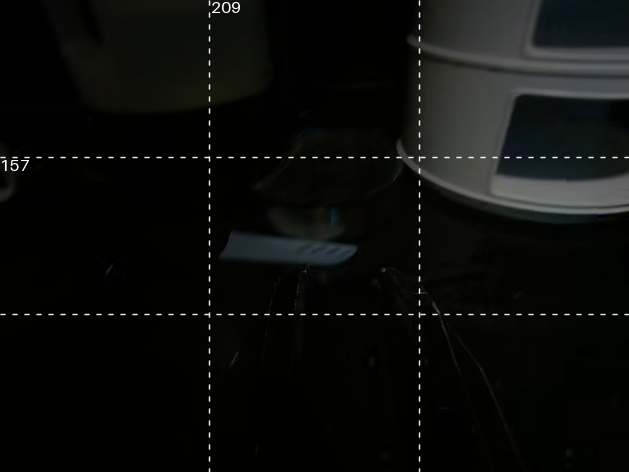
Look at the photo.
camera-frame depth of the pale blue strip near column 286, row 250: 0.283 metres
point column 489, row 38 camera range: 0.253 metres
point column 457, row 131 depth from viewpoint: 0.298 metres
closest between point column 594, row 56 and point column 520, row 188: point column 594, row 56
